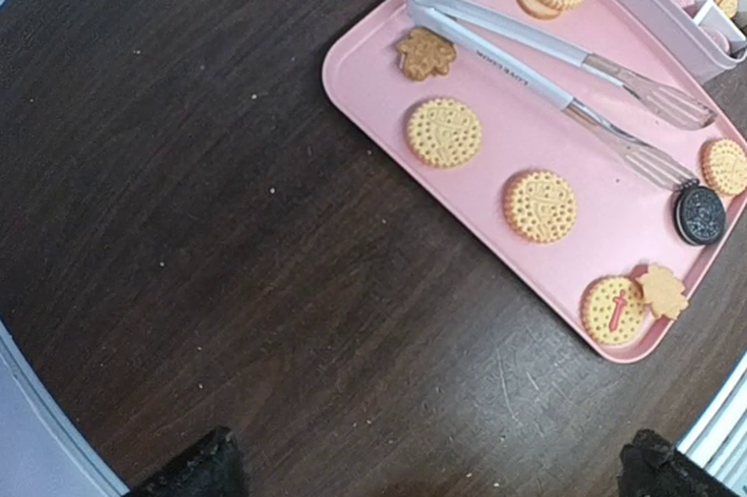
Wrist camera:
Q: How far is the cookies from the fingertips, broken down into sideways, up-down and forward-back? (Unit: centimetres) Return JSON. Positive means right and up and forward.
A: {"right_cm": 0.6, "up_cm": 2.1, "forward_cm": 22.7}
